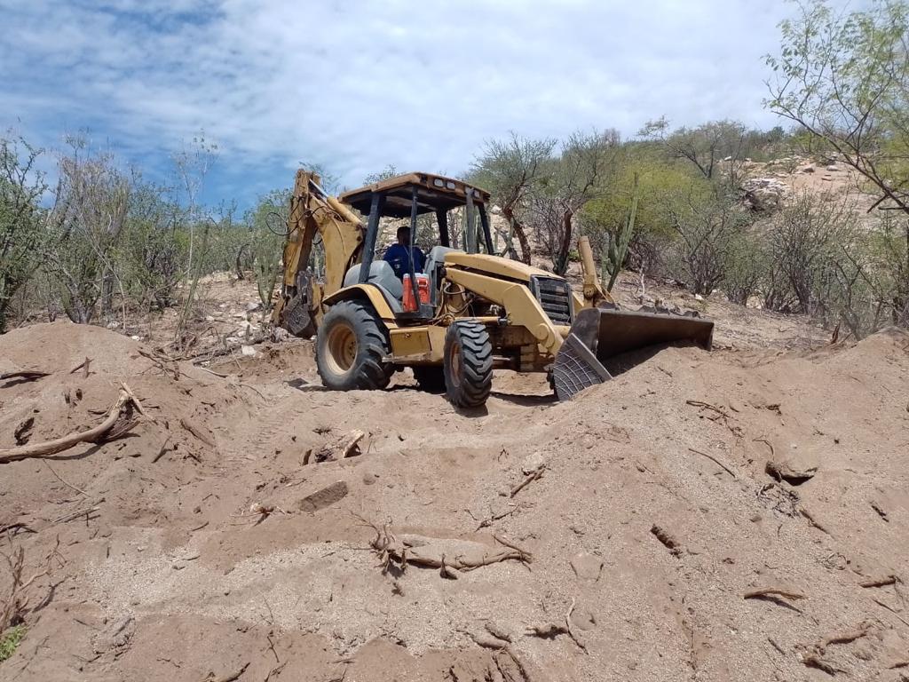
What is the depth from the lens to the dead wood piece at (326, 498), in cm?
377.0
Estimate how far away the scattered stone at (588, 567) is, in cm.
302.0
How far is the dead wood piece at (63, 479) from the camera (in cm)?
398.8
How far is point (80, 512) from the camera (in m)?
3.738
